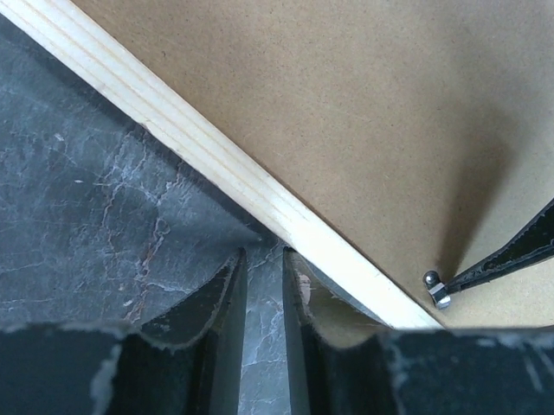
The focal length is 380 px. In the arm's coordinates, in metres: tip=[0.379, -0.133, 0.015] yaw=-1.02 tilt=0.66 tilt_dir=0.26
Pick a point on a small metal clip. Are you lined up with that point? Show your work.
Small metal clip: at (431, 280)
Where the gripper would land if lowered vertically: (260, 250)
Gap right in the picture ~ 0.076 m
Gap up in the picture ~ -0.019 m
Picture right, in the arm's axes = (cos(yaw), sin(yaw)) = (cos(-1.02), sin(-1.02)) = (0.523, -0.852)
Picture up, in the arm's axes = (-sin(yaw), cos(yaw)) = (0.852, 0.523)
Move = gap right * picture right + gap up * picture up = 0.076 * (0.523, -0.852) + (-0.019) * (0.852, 0.523) = (0.024, -0.075) m
New position = tip + move = (0.379, -0.133) + (0.024, -0.075) = (0.403, -0.208) m
Length of the move = sqrt(0.024**2 + (-0.075)**2) = 0.079 m
Lined up (within 0.02 m)? 0.079 >= 0.02, so no
